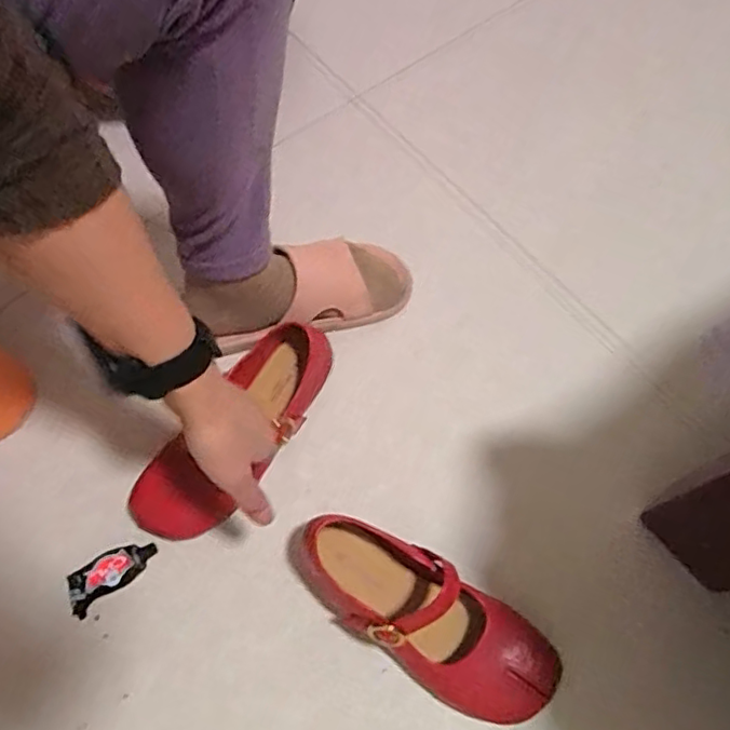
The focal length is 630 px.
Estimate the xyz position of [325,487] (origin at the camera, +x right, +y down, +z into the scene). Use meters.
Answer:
(-0.041, 0.128, 0.652)

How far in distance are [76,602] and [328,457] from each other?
0.914 ft

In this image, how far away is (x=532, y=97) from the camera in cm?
108.8

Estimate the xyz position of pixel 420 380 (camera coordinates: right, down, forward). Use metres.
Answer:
(0.064, 0.018, 0.720)

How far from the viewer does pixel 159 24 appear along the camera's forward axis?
1.152 ft

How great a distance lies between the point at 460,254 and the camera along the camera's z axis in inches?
31.15

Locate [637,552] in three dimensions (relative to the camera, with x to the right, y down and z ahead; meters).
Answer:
(0.266, 0.183, 0.609)

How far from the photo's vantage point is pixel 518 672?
0.525 m

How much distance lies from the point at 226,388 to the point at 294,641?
0.878ft

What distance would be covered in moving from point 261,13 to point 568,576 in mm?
553

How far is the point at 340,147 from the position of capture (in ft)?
2.784

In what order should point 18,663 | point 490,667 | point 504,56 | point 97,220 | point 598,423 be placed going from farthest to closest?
point 504,56 > point 598,423 > point 18,663 > point 490,667 > point 97,220

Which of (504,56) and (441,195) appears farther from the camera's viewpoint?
(504,56)

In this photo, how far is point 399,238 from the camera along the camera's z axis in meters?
0.811

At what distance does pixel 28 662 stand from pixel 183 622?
143mm

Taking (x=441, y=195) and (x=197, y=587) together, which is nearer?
(x=197, y=587)

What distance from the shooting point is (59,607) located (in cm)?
59.5

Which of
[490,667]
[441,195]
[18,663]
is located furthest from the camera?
[441,195]

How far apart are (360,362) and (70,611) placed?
1.279 feet

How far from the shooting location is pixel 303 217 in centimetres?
82.9

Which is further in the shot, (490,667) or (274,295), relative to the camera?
(274,295)

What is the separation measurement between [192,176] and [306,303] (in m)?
0.222

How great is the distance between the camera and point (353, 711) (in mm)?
556
